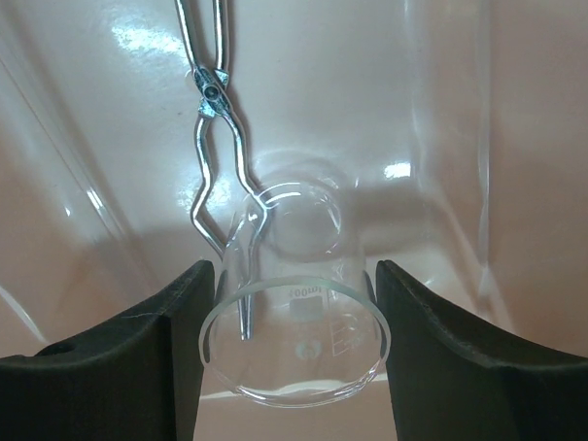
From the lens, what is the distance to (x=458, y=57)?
0.143m

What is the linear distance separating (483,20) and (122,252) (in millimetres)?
178

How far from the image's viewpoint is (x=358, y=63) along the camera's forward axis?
149 millimetres

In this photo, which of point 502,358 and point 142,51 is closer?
point 502,358

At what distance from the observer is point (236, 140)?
166 mm

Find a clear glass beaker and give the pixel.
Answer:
[296,305]

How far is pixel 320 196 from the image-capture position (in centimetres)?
17.7

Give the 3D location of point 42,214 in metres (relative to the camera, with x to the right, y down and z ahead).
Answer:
(-0.116, -0.003, 0.195)

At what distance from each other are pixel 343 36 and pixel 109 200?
12.0cm

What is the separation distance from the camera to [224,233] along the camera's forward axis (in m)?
0.191

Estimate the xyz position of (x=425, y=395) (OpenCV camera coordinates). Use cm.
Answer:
(2.8, 3.7, 8.9)

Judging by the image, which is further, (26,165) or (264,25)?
(26,165)

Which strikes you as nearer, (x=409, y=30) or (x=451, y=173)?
(x=409, y=30)

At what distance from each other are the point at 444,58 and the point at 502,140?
3.7 cm

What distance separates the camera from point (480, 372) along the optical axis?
0.061m

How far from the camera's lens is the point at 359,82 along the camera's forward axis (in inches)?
6.02

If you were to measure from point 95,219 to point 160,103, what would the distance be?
0.067 meters

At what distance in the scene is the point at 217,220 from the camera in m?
0.189
